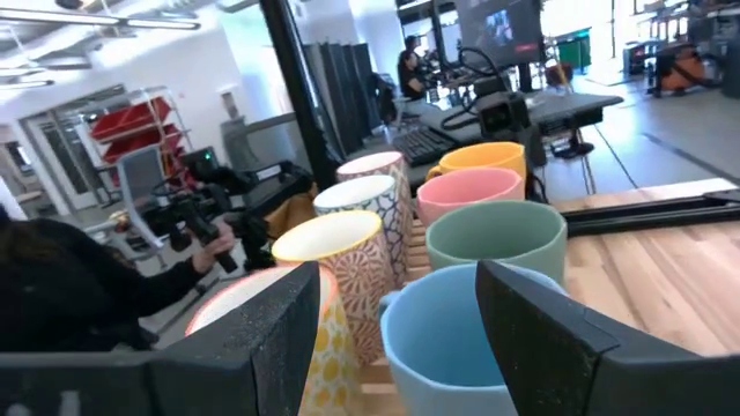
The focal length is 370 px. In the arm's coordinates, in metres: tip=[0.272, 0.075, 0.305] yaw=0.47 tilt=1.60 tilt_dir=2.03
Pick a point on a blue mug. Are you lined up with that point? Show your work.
Blue mug: pixel (443, 331)
Spot straight below the gripper: below the picture
Offset right in the picture ≈ 0.013 m
Offset up in the picture ≈ 0.082 m
Picture right, in the arm's axes = (cos(yaw), sin(yaw)) = (cos(0.47), sin(0.47)) = (0.892, 0.453)
Picture up, in the arm's axes = (-sin(yaw), cos(yaw)) = (-0.453, 0.892)
Move = offset right × picture right + offset up × picture up = 0.013 × (0.892, 0.453) + 0.082 × (-0.453, 0.892) = (-0.026, 0.079) m
New position = tip + move = (0.272, 0.075) + (-0.026, 0.079) = (0.246, 0.154) m
Length of the move = √((-0.026)² + 0.079²) = 0.083 m
Lined up (within 0.02 m)? 0.083 ≥ 0.02, so no
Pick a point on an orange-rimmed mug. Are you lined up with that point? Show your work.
Orange-rimmed mug: pixel (487, 155)
Spot straight below the gripper: below the picture
Offset right in the picture ≈ 0.120 m
Offset up in the picture ≈ 0.335 m
Picture right, in the arm's axes = (cos(yaw), sin(yaw)) = (cos(0.47), sin(0.47)) = (0.892, 0.453)
Picture up, in the arm's axes = (-sin(yaw), cos(yaw)) = (-0.453, 0.892)
Move = offset right × picture right + offset up × picture up = 0.120 × (0.892, 0.453) + 0.335 × (-0.453, 0.892) = (-0.045, 0.353) m
New position = tip + move = (0.272, 0.075) + (-0.045, 0.353) = (0.227, 0.428) m
Length of the move = √((-0.045)² + 0.353²) = 0.356 m
Lined up (within 0.02 m)? 0.356 ≥ 0.02, so no
